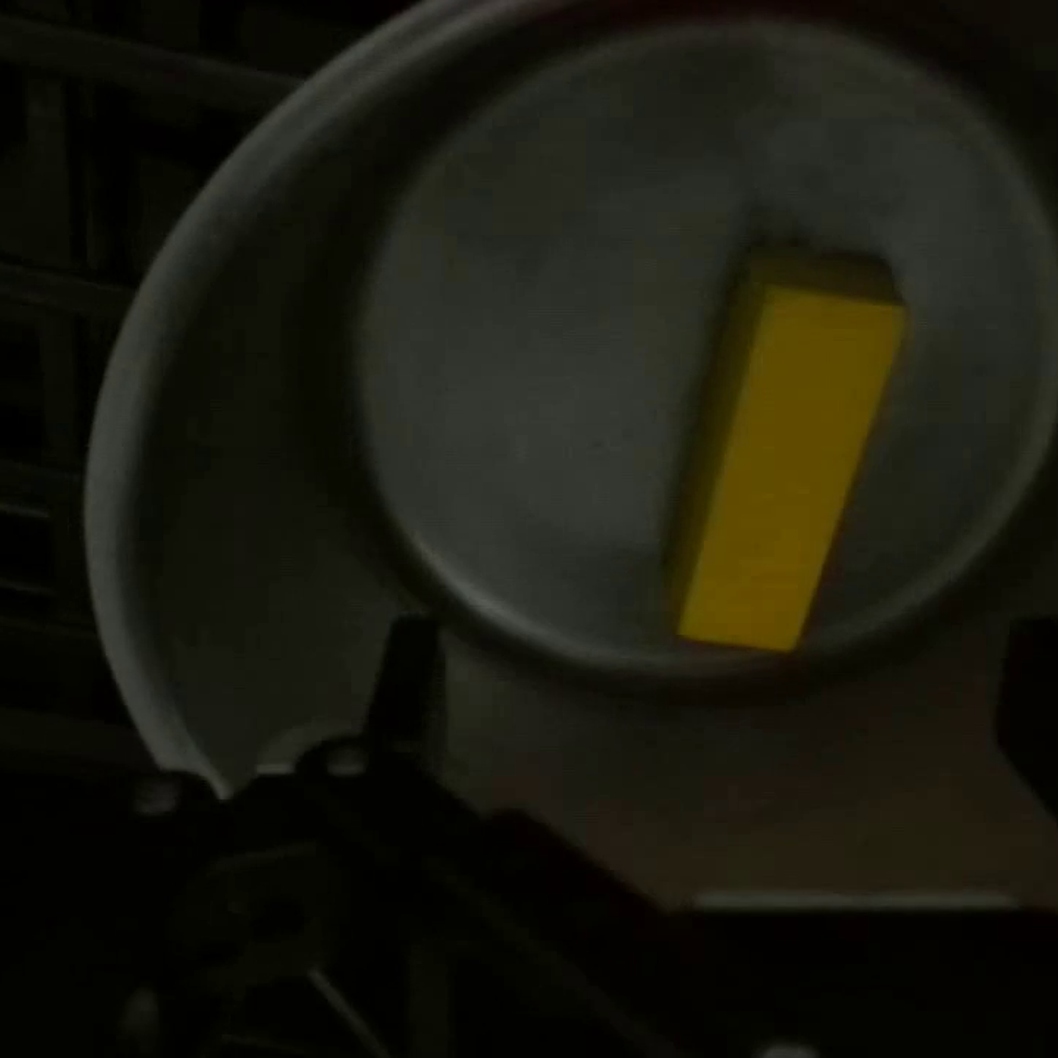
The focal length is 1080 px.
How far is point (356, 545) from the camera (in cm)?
24.3
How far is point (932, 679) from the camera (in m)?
0.25
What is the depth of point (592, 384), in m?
0.23
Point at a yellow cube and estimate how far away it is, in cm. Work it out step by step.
Position in the image: (797, 456)
Edges: (728, 649), (830, 253)
Span in pixels = sqrt((830 - 728)^2 + (649 - 253)^2) = 409 px
True span: about 8.3 cm
Distance from the camera = focal length * true span / span in pixels = 1080 * 8.3 / 409 = 21.9 cm
